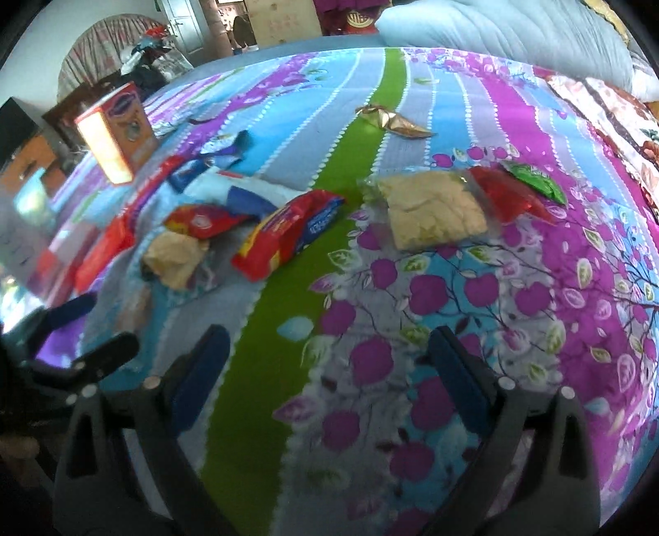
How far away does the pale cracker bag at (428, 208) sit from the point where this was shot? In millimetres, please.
~144 mm
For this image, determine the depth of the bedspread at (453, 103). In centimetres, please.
~25.6 cm
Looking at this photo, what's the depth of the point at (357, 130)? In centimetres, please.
~24.0 cm
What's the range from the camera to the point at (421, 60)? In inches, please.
~15.1 in
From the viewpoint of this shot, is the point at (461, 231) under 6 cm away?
no
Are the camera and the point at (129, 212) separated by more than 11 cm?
yes
